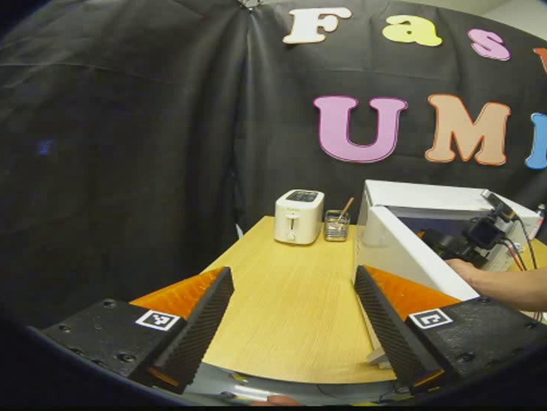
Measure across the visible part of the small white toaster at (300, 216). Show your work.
Real size ≈ 13.4 cm
Endpoints: (274, 215), (321, 218)
Size in the image = √((321 − 274)² + (218 − 215)²) = 47 px
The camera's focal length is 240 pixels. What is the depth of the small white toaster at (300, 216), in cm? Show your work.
Depth = focal length × real size ÷ size in the image = 240 × 13.4 ÷ 47 = 68.4 cm
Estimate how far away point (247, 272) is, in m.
0.547
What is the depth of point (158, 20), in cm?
43.5
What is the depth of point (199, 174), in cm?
74.6
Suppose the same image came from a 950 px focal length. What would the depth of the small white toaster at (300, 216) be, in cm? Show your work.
Depth = focal length × real size ÷ size in the image = 950 × 13.4 ÷ 47 = 270.9 cm
